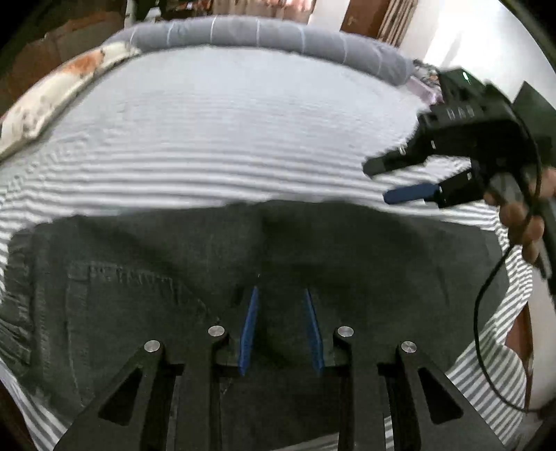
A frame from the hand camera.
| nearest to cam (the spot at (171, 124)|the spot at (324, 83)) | the spot at (171, 124) |
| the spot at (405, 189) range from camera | 13 cm |
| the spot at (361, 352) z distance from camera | 6 cm |
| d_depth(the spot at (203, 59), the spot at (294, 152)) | 18 cm |
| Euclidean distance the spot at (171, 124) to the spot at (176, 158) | 8 cm |
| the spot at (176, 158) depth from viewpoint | 20 cm |
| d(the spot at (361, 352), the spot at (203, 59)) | 68 cm |
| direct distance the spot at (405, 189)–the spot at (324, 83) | 46 cm |
